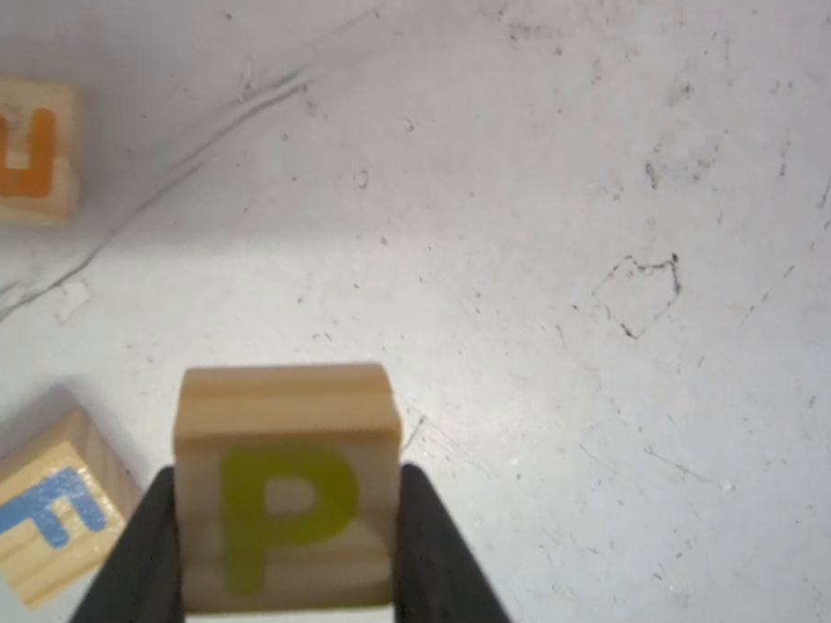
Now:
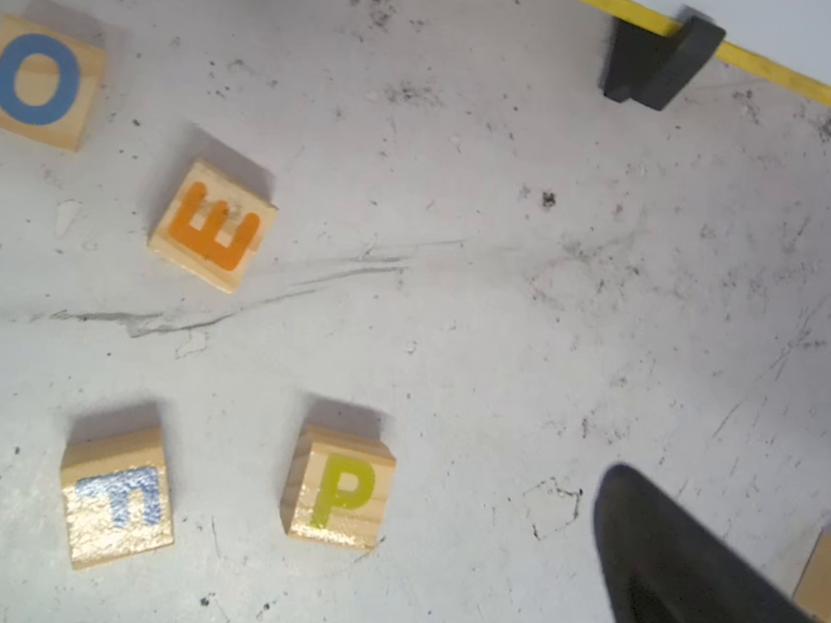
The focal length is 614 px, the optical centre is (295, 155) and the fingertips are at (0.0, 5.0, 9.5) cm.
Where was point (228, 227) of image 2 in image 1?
[15, 142]
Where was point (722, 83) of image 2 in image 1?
out of view
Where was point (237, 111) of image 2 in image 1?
out of view
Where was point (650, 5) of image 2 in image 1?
out of view
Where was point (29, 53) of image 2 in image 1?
out of view
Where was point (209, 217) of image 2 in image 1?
out of view
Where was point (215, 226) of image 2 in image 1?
out of view
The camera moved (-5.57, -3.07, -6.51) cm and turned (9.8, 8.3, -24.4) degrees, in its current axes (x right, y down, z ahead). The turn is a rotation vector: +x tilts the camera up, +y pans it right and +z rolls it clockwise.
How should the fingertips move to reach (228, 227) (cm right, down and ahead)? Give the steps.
Match in image 1: (15, 142)
Lens distortion: small
Corrected for the turn = (15, 142) rotated by (-9.8, -8.3, 24.4) degrees = (-85, 104)
Parallax in x = -85 − 228 = -313 px
Pixels from centre = -85 − 295 = -380 px
Depth = (focal length × move right − pixels from centre × move ahead) ÷ parallax = (614 × (-5.57) − (-380) × (-6.51)) ÷ (-313) = (-3419.98 − 2473.8) ÷ (-313) = -5893.78 ÷ (-313) = 18.8 cm
Right of the camera ≈ -2.0 cm
Down from the camera ≈ 2.0 cm
From the fingertips = (right, down, depth) − fingertips = (-2.0, 2.0, 18.8) − (0.0, 5.0, 9.5) = (-2.0, -3.0, 9.3) cm
Between the fingers? no
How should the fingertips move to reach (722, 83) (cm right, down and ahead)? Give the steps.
Match in image 1: out of view, so can't triangulate
Depth ≈ 24.7 cm
Right of the camera ≈ 17.3 cm
Down from the camera ≈ -2.7 cm
From the fingertips = (right, down, depth) − fingertips = (17.3, -2.7, 24.7) − (0.0, 5.0, 9.5) = (17.3, -7.7, 15.2) cm
Between the fingers? no
